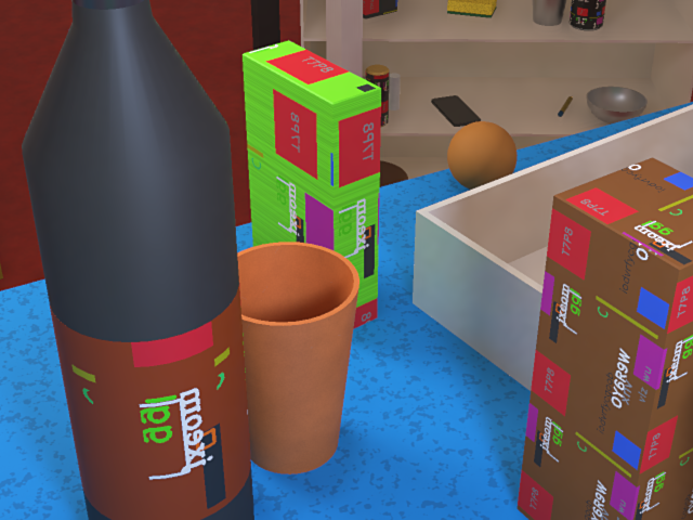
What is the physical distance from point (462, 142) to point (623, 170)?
366mm

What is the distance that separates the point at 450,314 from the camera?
0.741 metres

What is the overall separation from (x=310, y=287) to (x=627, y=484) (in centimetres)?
21.2

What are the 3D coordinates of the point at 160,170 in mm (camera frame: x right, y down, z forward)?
(-75, -36, 445)

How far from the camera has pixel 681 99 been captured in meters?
2.478

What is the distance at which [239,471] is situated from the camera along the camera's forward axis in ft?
1.843

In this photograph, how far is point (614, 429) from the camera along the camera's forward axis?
0.517 metres

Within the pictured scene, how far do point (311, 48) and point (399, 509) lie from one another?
2199 mm

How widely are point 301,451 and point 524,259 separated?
0.272 meters

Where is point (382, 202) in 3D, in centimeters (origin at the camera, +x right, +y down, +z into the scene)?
(2.9, -4.7, 89.4)

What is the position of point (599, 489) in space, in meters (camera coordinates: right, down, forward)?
(0.124, 0.113, 0.541)

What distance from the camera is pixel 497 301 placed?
2.274ft

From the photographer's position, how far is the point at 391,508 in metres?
0.611

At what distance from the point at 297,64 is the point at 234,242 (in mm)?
225

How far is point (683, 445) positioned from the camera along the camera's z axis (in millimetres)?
525

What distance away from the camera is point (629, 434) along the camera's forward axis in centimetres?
50.9

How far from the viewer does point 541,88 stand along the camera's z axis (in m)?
2.689
